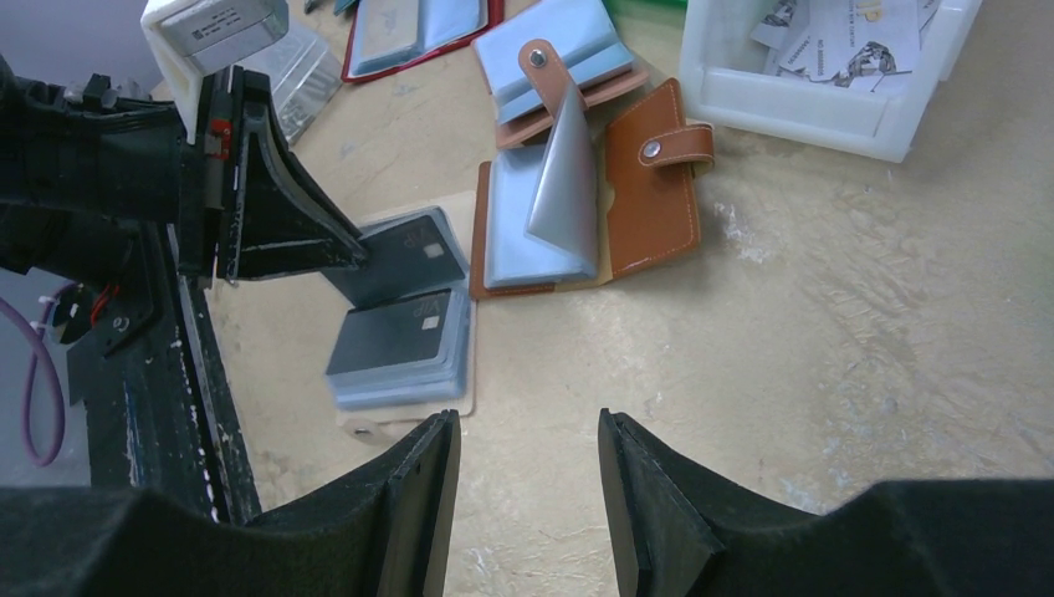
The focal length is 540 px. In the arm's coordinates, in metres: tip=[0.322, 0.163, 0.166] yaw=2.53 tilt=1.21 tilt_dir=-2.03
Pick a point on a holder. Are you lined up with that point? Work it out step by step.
Holder: at (398, 361)
Going straight down, the gripper lands at: (644, 494)
Offset right in the image ≈ -0.142 m
Offset up in the image ≈ 0.085 m
Image right, in the arm's axes = (cos(yaw), sin(yaw)) = (cos(2.53), sin(2.53)) = (-0.819, 0.574)
Image up, in the arm's axes = (-sin(yaw), cos(yaw)) = (-0.574, -0.819)
Move = offset right × image right + offset up × image up = -0.142 × (-0.819, 0.574) + 0.085 × (-0.574, -0.819) = (0.068, -0.151) m
New position = tip + move = (0.322, 0.163) + (0.068, -0.151) = (0.390, 0.012) m
Distance to move = √(0.068² + (-0.151)²) = 0.166 m
Lined up (within 0.02 m)? 0.166 ≥ 0.02, so no
